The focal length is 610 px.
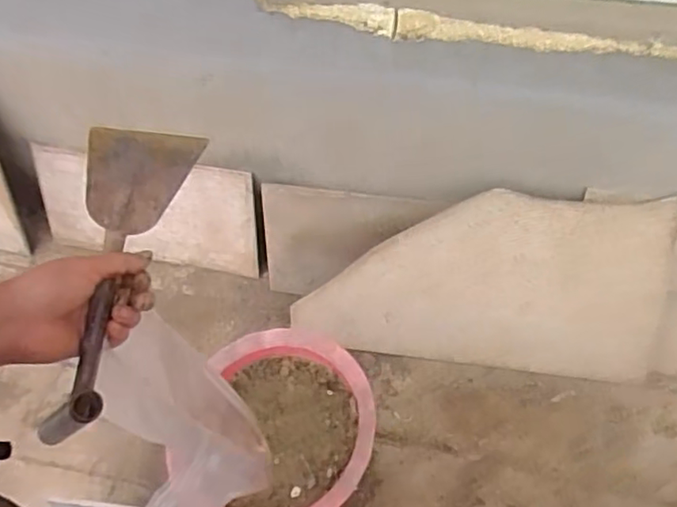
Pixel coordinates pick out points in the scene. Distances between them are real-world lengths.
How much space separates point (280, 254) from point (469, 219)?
50.1cm

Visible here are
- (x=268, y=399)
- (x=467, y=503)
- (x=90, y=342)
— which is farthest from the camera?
(x=467, y=503)

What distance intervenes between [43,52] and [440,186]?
0.854 m

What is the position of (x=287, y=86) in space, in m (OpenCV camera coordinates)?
(-0.094, -0.315, 1.130)

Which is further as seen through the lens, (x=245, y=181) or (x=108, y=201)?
(x=245, y=181)

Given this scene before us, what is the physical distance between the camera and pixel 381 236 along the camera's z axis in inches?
55.28

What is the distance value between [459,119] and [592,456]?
2.502ft

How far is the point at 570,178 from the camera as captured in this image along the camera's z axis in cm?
115.4

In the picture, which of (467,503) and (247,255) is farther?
(247,255)

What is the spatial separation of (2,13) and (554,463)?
1.446 metres

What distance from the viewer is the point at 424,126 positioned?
1141mm

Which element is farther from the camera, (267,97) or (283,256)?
(283,256)

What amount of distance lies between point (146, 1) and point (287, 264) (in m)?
0.678

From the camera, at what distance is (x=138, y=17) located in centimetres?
111.6

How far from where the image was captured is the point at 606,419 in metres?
1.314

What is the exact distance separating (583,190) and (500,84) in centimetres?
29.9

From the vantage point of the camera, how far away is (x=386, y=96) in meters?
1.103

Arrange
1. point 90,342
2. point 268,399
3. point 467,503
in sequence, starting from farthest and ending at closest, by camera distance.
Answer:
point 467,503
point 268,399
point 90,342

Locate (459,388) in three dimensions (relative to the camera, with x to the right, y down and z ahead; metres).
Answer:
(0.272, 0.295, 1.366)

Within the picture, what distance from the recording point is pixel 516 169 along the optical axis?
117.8 centimetres

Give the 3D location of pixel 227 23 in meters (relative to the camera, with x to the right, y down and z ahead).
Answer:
(-0.189, -0.400, 1.044)

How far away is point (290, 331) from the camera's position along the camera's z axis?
1152 mm

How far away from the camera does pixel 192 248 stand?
5.166 feet
